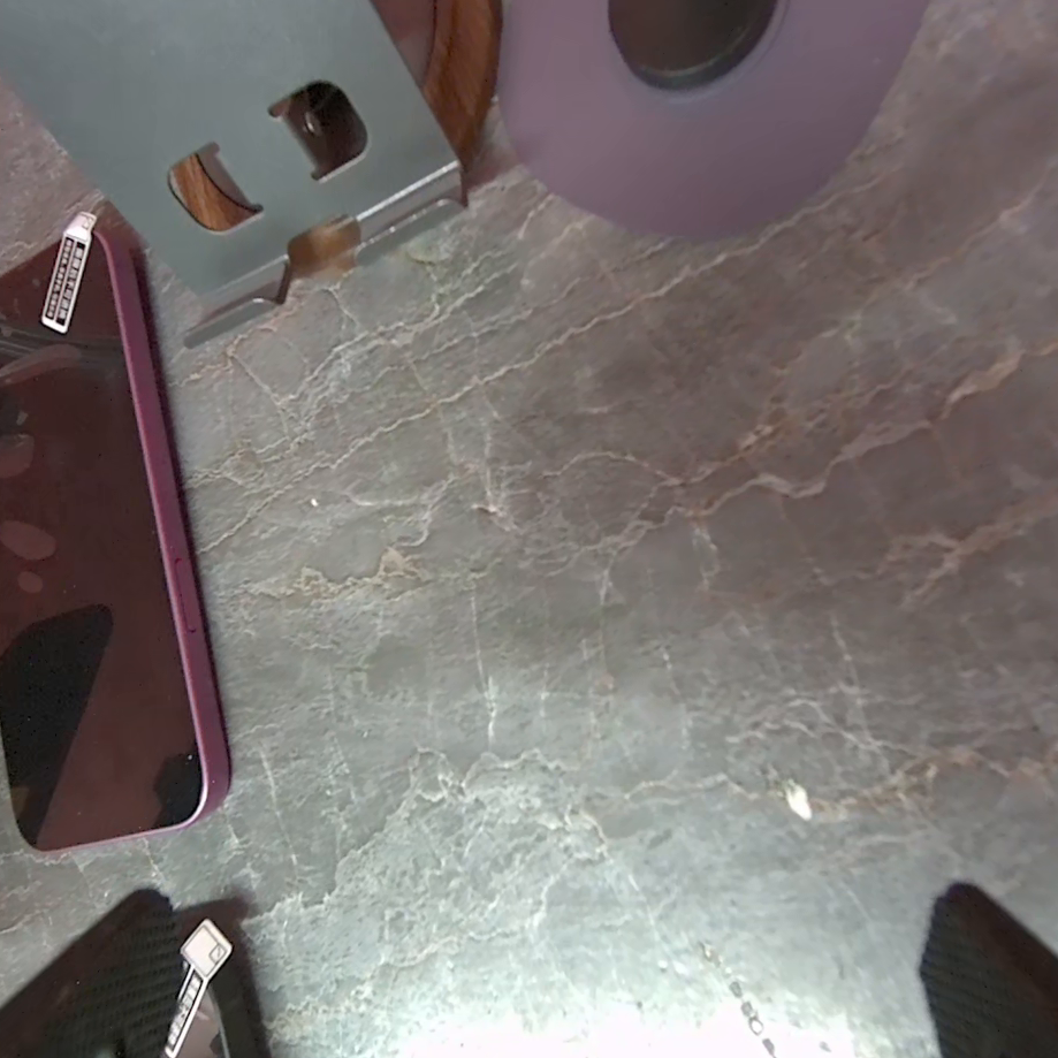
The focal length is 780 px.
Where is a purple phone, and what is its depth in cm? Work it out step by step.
Location: (82, 552)
Edges: (28, 261), (130, 835)
Apparent span = sqrt((130 - 28)^2 + (835 - 261)^2) = 583 px
Physical span ≈ 14.4 cm
Depth = focal length * physical span / apparent span = 780 * 14.4 / 583 = 19.3 cm
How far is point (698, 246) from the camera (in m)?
0.154
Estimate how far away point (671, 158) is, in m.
0.157
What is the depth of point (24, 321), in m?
0.212
